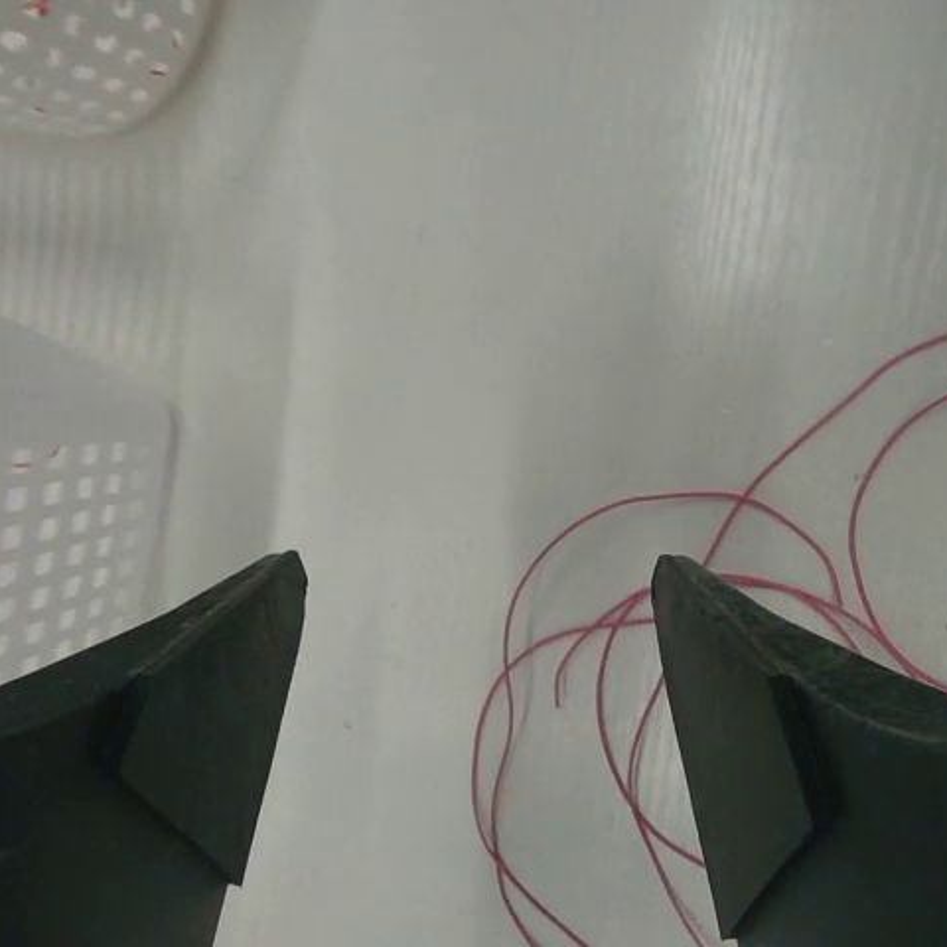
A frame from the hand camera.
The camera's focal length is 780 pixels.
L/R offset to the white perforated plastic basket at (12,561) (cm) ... left 12.3
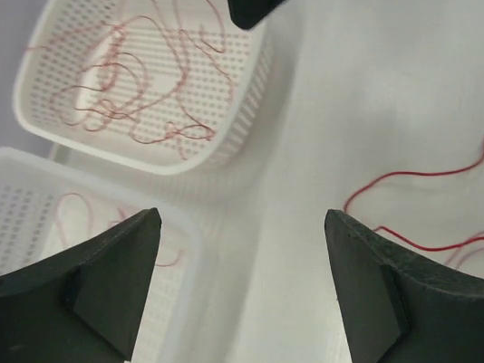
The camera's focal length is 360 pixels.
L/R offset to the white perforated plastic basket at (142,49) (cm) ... left 15.7
